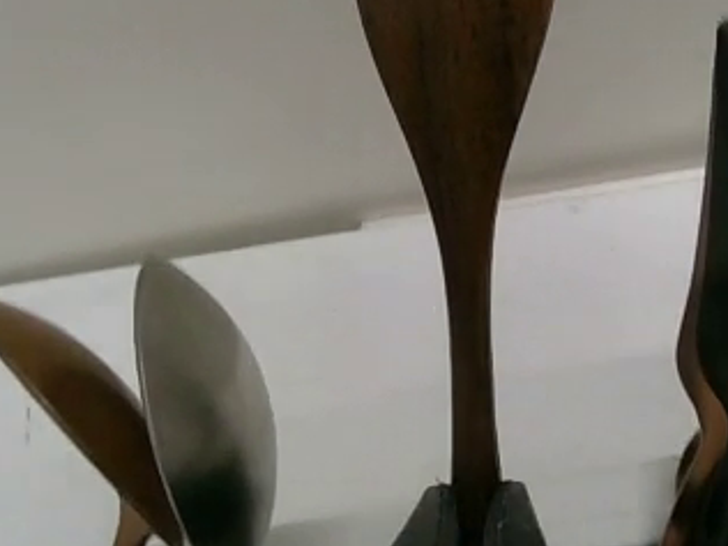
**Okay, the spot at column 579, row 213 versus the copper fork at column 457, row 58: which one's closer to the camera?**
copper fork at column 457, row 58

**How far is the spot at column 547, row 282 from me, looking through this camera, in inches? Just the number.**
13.1

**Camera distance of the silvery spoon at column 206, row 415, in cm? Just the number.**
12.9

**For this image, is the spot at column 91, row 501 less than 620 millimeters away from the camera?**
yes

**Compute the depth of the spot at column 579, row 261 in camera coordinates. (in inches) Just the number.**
13.1

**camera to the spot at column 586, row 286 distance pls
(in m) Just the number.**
0.326

